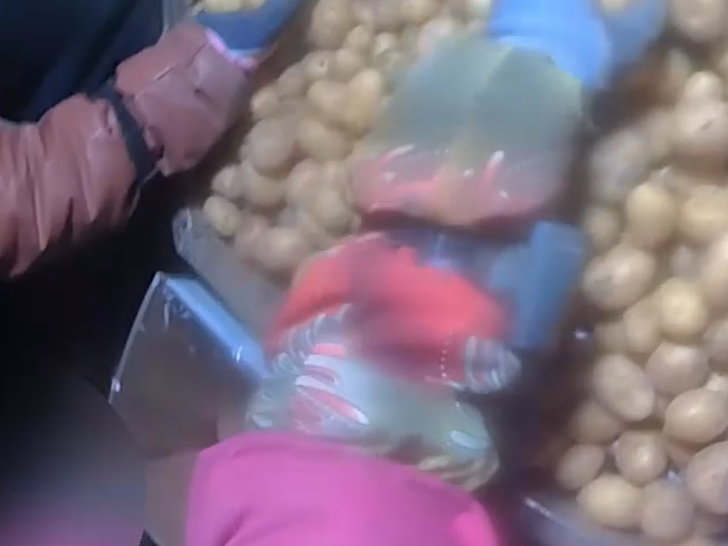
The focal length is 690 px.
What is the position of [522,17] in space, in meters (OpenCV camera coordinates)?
(0.083, -0.142, 0.358)

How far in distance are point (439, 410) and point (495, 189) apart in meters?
0.11

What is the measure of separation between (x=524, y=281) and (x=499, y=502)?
23.1 cm

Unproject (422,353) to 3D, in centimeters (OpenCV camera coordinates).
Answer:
(2.6, 3.6, 31.4)

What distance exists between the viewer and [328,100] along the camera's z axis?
578 mm

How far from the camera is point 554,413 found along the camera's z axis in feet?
1.56

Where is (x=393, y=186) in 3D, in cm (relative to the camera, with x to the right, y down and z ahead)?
(1.5, -4.1, 33.4)

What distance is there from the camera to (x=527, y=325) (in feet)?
1.13

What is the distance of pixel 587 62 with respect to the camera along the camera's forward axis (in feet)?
1.14

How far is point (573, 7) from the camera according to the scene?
0.35m

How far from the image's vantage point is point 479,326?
32.7cm

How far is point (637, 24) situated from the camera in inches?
13.95

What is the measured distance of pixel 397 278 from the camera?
32.4 centimetres

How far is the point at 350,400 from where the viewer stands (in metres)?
0.29
